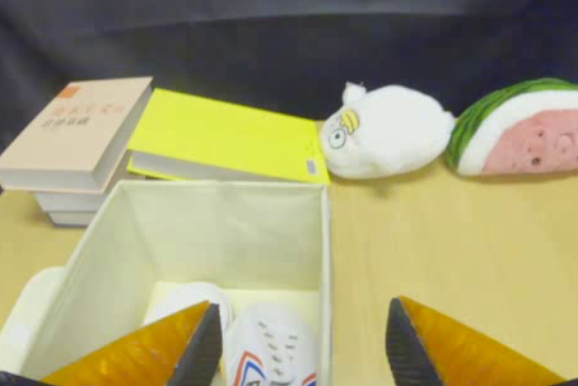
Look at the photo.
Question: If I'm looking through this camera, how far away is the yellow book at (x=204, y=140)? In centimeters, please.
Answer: About 51.6 cm

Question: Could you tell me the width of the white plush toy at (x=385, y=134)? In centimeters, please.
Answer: About 18.0 cm

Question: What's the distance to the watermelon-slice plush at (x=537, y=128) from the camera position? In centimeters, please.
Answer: About 52.2 cm

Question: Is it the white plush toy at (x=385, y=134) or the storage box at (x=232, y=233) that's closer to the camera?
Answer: The storage box

